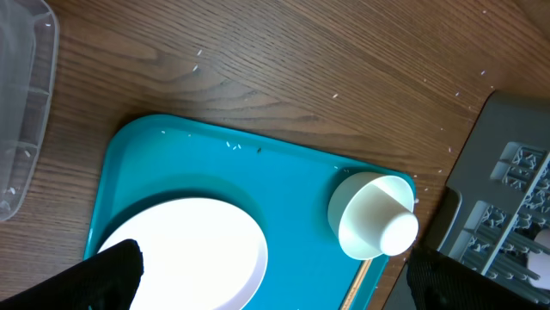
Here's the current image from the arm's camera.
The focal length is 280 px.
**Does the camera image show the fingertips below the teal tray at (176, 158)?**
Yes.

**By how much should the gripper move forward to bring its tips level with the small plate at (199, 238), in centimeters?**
Something like 16 cm.

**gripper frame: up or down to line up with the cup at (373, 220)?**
Move the gripper down.

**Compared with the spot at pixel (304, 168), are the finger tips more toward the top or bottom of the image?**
The finger tips are nearer the bottom of the image than the spot at pixel (304, 168).

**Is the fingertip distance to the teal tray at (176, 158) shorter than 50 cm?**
Yes.

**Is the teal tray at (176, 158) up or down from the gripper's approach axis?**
The gripper should go down.

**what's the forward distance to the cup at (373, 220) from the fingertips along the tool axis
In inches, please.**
Estimated 7 in.

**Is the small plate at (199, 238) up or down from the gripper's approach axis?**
The gripper should go down.

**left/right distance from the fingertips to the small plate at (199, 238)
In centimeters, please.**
8 cm left or so.

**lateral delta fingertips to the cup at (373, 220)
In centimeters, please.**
Something like 11 cm right.

